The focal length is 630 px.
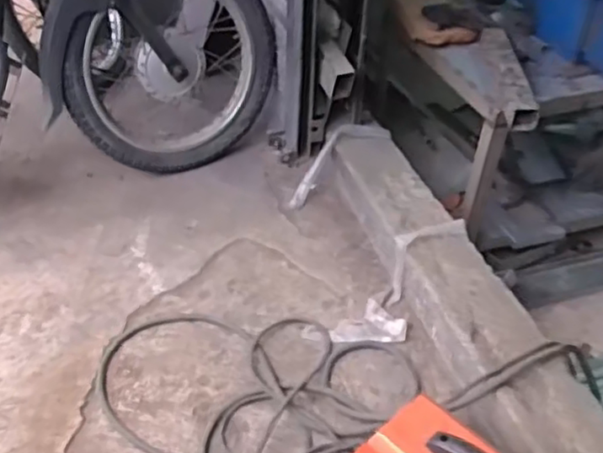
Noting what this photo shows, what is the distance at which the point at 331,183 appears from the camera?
1.694 m

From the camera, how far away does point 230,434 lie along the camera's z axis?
117.8cm

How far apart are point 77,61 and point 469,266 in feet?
3.433

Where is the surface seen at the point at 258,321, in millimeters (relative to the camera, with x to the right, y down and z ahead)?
(-101, 213, 1373)

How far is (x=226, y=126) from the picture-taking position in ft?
5.969

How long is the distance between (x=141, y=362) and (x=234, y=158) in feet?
2.450

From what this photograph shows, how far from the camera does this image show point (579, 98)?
1582 millimetres

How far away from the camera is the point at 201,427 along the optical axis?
1.165m

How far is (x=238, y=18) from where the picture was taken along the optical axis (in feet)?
5.631

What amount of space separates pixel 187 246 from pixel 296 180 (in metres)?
0.363

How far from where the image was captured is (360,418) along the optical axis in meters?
1.190

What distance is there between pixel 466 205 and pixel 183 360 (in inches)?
32.86

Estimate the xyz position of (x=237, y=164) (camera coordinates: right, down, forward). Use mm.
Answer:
(-191, -170, 1812)

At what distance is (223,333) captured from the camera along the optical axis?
4.431 feet

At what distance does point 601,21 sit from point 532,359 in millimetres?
810

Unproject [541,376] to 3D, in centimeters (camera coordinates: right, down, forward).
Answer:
(41.1, 26.7, 115.4)

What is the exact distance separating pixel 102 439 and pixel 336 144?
3.075 feet

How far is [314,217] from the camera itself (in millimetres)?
1642
